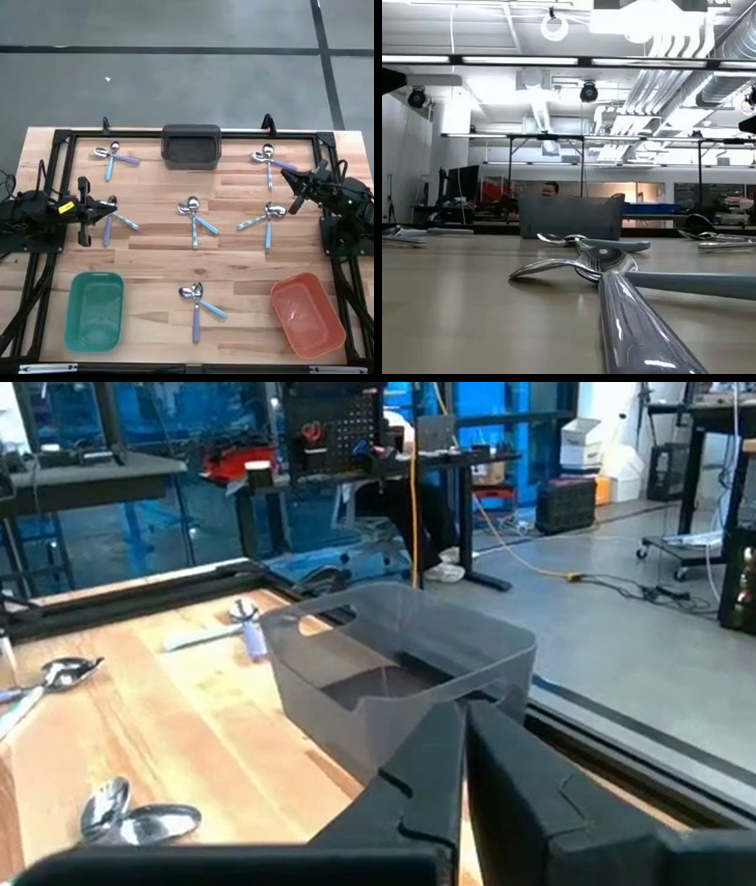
[INFO] L/R offset to the grey bin @ [391, 669] (centimetres; count right as positive): -2.8
[INFO] fingertips to the grey bin @ [391, 669] along approach axis (centimetres): 37.5
